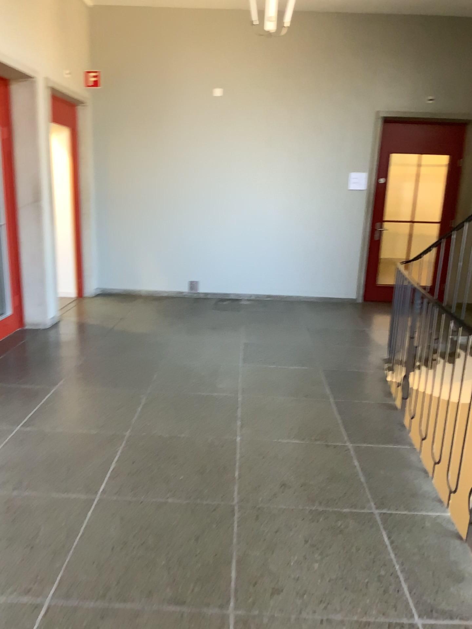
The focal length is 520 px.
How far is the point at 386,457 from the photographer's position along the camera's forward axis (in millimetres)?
3031

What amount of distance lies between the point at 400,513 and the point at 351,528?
0.96 feet

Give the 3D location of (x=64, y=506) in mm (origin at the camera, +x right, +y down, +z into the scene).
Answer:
(-809, 940, 2475)

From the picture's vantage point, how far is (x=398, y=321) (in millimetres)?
3543

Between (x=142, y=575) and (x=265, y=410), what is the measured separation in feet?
5.48

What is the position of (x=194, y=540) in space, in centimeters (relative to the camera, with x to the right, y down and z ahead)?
(-18, 102, 228)

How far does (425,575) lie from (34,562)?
1.59 m

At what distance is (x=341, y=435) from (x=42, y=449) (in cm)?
179

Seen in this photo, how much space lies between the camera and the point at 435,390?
3145 mm

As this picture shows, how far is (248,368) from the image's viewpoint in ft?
14.3

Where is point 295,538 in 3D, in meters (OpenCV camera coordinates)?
(0.27, 1.02, 2.32)

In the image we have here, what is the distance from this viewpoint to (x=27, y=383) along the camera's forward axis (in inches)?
152

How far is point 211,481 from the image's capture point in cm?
273

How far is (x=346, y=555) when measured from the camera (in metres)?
2.22

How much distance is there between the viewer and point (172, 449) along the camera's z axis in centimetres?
303

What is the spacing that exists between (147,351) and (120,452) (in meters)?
1.76

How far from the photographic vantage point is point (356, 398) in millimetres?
3852

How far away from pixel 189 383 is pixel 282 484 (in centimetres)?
145
